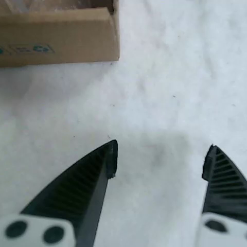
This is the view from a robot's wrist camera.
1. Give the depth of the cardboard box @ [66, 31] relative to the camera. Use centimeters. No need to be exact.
12 centimeters.
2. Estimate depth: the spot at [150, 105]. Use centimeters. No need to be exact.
17 centimeters.
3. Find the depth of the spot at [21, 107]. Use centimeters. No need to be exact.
17 centimeters.
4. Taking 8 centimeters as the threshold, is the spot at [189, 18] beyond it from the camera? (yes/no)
Yes.
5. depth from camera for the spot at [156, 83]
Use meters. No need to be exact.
0.17 meters.
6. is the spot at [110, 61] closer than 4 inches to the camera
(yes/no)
No.
